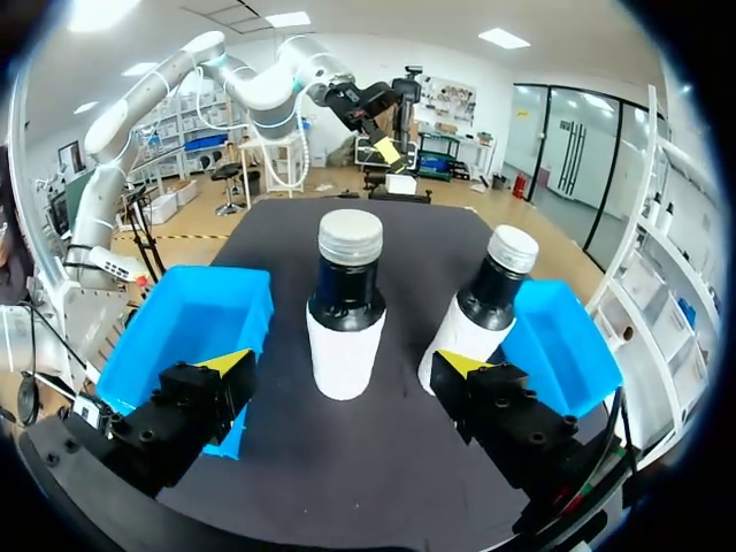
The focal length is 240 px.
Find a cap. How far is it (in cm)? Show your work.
Pixel: (351, 232)
Endpoints: (319, 238), (382, 238)
Span in pixels = 382 - 319 = 63 px
Physical span ≈ 3.7 cm
Depth = focal length · physical span / span in pixels = 240 · 3.7 / 63 = 14.1 cm
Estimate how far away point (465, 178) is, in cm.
387.4
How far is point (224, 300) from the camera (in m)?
0.32
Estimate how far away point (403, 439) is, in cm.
20.6
